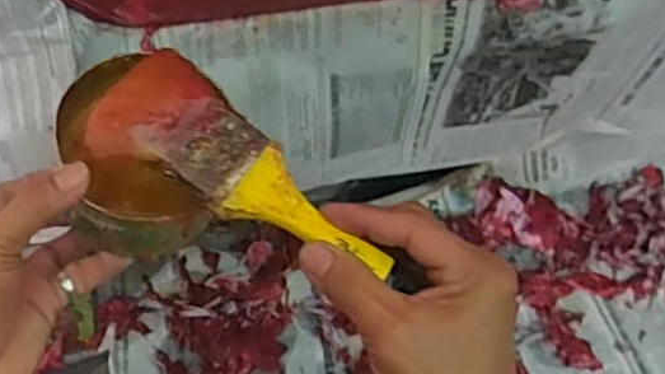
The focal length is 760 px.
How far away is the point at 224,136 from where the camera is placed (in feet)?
1.225

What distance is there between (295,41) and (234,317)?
0.316 meters

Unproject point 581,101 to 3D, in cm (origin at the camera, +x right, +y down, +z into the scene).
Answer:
(21.5, -7.5, 69.6)

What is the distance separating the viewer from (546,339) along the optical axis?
0.797 meters

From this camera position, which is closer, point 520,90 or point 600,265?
point 520,90

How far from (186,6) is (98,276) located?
175mm

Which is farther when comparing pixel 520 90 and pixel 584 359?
pixel 584 359

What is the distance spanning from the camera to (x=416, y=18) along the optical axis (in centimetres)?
54.6

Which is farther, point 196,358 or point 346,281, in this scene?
point 196,358

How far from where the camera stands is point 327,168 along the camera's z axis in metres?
0.641

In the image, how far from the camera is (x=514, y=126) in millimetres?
704

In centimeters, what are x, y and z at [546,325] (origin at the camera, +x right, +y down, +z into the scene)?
(21.1, 13.8, 80.2)

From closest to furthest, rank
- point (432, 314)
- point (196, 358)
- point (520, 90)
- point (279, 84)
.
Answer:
point (432, 314)
point (279, 84)
point (520, 90)
point (196, 358)

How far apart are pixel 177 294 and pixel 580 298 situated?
0.408 m

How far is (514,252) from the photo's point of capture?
0.834m

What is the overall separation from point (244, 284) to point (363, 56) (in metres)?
0.302

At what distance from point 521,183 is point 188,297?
38.9cm

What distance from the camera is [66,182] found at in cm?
36.1

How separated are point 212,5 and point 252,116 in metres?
0.113

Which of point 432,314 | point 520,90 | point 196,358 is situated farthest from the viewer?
point 196,358

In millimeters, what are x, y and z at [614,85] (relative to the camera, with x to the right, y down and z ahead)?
(242, -88, 695)

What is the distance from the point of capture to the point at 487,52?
23.44 inches

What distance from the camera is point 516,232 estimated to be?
32.85 inches
